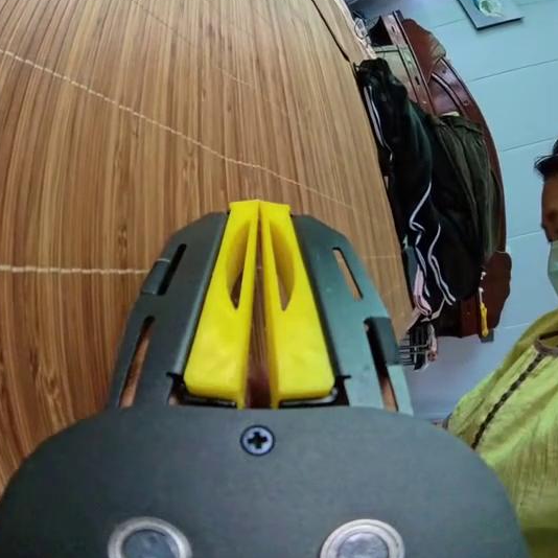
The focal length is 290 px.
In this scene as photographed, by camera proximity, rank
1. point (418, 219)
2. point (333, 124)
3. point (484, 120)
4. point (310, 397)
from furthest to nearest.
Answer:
point (484, 120), point (418, 219), point (333, 124), point (310, 397)

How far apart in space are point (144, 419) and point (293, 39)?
0.433 meters

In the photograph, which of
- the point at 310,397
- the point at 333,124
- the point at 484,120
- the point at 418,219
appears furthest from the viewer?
the point at 484,120

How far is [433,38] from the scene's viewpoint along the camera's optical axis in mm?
1592

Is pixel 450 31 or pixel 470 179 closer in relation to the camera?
pixel 470 179

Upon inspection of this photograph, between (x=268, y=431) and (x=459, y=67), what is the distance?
2.564 metres

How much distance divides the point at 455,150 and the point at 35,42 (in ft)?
3.851

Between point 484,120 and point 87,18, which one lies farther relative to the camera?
point 484,120

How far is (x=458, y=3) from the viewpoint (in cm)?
144.4

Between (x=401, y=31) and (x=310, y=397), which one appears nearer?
(x=310, y=397)

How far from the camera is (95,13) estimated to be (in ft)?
0.263

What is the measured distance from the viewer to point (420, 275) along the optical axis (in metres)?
0.923

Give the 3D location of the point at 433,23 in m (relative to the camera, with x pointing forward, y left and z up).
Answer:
(1.601, -1.333, 1.951)

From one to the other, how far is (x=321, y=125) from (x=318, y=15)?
41.4 centimetres

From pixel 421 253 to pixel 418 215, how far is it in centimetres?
12.6

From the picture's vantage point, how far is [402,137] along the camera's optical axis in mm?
832

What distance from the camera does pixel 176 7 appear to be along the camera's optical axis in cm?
12.5

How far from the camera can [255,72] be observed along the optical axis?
20.8 cm

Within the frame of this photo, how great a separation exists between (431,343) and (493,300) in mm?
552

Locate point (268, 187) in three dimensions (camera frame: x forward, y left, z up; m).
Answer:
(0.208, 0.008, 0.066)

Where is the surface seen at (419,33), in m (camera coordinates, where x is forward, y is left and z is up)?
(1.603, -1.156, 1.792)

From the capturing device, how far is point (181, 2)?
0.425 ft

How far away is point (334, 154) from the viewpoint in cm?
37.9
